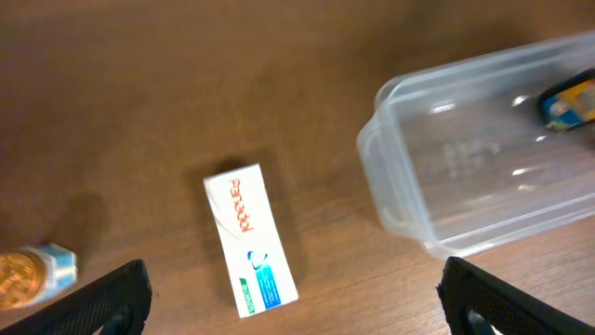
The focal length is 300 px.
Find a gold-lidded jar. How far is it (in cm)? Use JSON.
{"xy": [23, 270], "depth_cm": 21.3}
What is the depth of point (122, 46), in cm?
30.1
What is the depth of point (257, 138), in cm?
30.1
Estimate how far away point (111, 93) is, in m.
0.293
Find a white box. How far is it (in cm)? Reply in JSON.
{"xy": [263, 287], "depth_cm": 25.0}
